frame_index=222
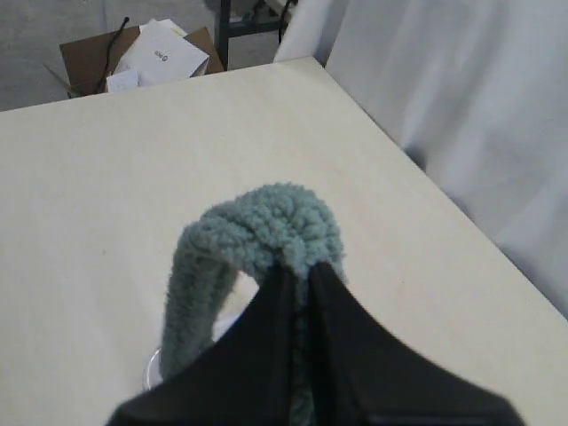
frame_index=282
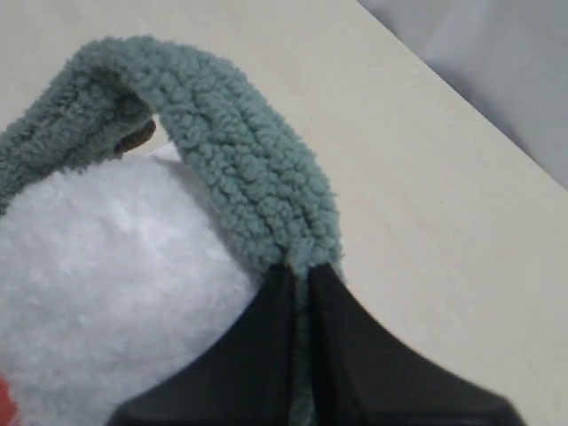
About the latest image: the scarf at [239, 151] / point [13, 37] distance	34.0 cm
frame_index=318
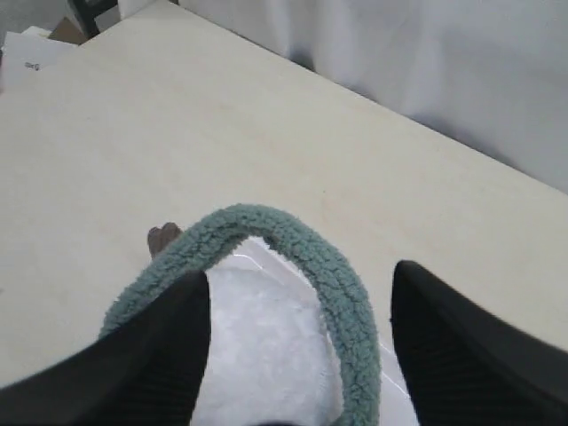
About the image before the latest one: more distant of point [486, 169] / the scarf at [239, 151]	point [486, 169]
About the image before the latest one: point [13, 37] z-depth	36.2 cm
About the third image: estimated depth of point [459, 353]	7.7 cm
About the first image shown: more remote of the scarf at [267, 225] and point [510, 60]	point [510, 60]
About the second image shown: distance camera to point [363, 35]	45.0 cm
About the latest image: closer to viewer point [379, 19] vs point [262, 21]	point [379, 19]
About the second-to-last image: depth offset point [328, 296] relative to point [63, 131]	-4.7 cm
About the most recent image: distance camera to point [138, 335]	8.2 cm
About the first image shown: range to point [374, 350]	7.3 cm
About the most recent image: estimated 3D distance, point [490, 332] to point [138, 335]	6.4 cm
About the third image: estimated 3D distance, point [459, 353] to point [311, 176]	40.2 cm
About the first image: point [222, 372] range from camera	6.6 cm
